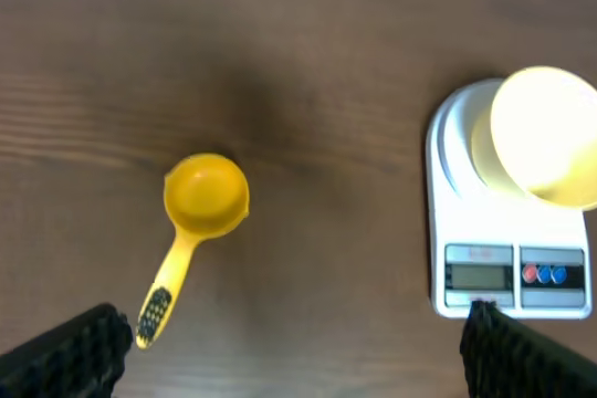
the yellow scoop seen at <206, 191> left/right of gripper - Left
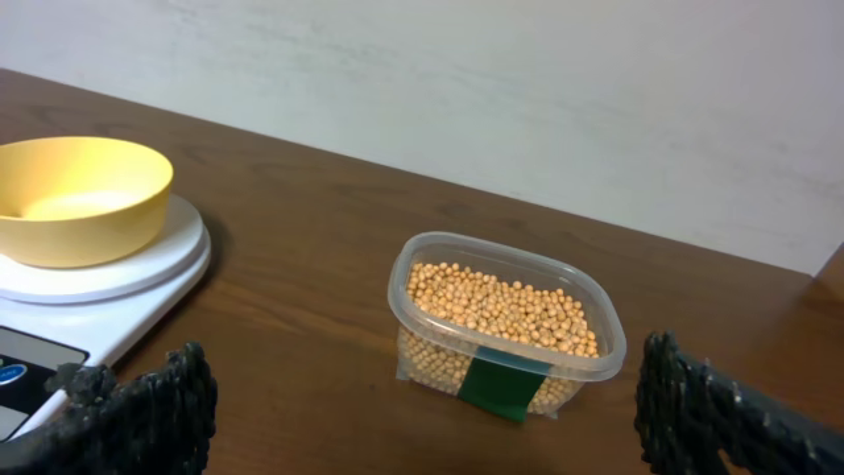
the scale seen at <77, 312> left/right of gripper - Left
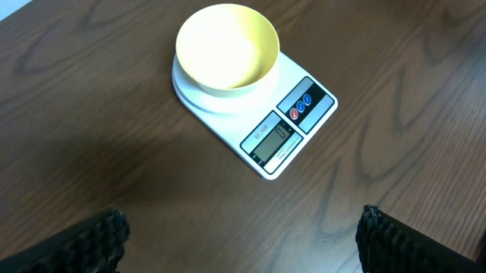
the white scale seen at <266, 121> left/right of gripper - Right
